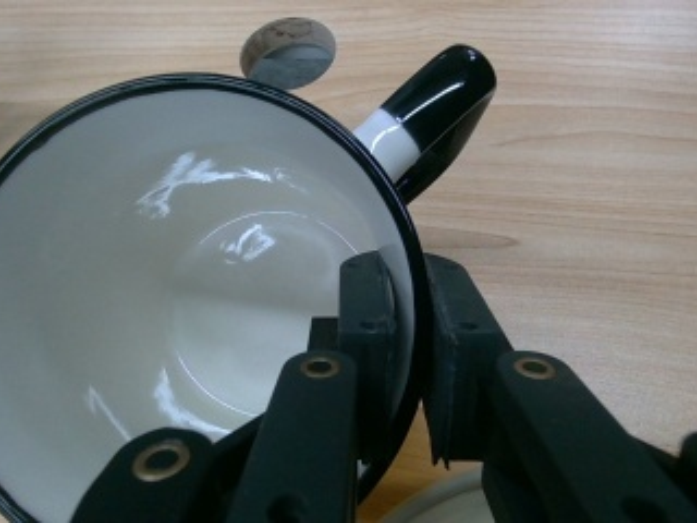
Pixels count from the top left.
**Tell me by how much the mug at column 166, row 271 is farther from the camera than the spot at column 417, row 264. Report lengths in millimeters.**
34 mm, approximately.

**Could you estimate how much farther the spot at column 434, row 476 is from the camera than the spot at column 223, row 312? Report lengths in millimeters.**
Around 31 mm, I think.

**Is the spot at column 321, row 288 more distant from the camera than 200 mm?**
no

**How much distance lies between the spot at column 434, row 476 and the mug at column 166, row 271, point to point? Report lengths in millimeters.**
The distance is about 110 mm.

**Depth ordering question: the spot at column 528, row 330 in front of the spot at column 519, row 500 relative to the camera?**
no

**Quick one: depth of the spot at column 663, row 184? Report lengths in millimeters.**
Around 190 mm.

